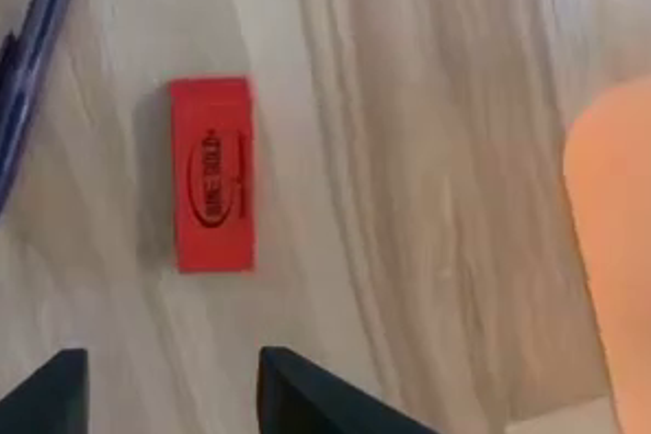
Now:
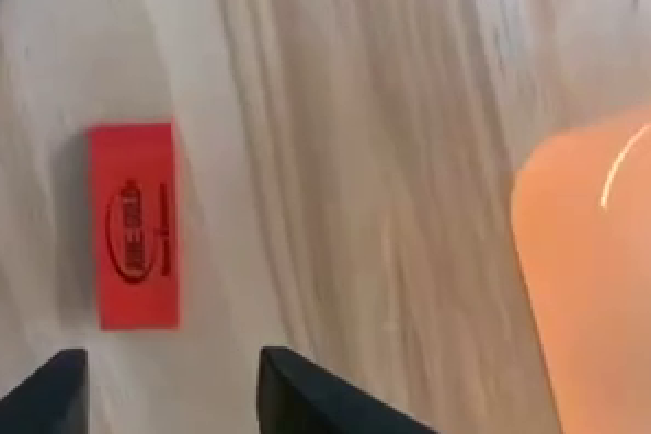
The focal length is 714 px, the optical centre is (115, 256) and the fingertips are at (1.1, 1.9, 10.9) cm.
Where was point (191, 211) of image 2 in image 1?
[264, 164]
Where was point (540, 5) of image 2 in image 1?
out of view
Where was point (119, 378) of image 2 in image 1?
[193, 318]
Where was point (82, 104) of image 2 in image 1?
[165, 58]
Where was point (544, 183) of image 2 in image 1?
[601, 131]
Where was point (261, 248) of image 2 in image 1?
[329, 198]
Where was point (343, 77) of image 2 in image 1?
[407, 35]
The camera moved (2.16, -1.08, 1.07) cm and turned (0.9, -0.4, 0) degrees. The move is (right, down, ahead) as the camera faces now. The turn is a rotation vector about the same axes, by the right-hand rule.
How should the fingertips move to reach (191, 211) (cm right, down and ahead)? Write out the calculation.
Match in image 1: (264, 164)
Lens distortion: small
With the camera's turn undone = (264, 164) rotated by (-0.9, 0.4, 0) degrees = (269, 175)
Shift in x = 269 - 191 = 78 px
Pixels from centre = 269 - 115 = 154 px
Depth = (focal length × move right - pixels from centre × move ahead) / shift = (714 × 2.16 - 154 × 1.07) / 78 = (1542.24 - 164.78) / 78 = 1377.46 / 78 = 17.7 cm
Right of the camera = (x - centre x) × depth / focal length = (191 - 115) × 17.7 / 714 = 1.9 cm
Down from the camera = (y - centre y) × depth / focal length = (211 - 256) × 17.7 / 714 = -1.1 cm
From the fingertips = (right, down, depth) - fingertips = (1.9, -1.1, 17.7) - (1.1, 1.9, 10.9) = (0.8, -3.0, 6.8) cm
If I closed now, would that point be between the fingertips? no
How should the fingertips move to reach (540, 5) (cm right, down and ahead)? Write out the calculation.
Match in image 1: out of view, so can't triangulate
Depth by eye ≈ 17.0 cm
Right of the camera = (x - centre x) × depth / focal length = (540 - 115) × 17.0 / 714 = 10.1 cm
Down from the camera = (y - centre y) × depth / focal length = (5 - 256) × 17.0 / 714 = -6.0 cm
From the fingertips = (right, down, depth) - fingertips = (10.1, -6.0, 17.0) - (1.1, 1.9, 10.9) = (9.0, -7.9, 6.1) cm
If I closed now, would that point be between the fingertips? no
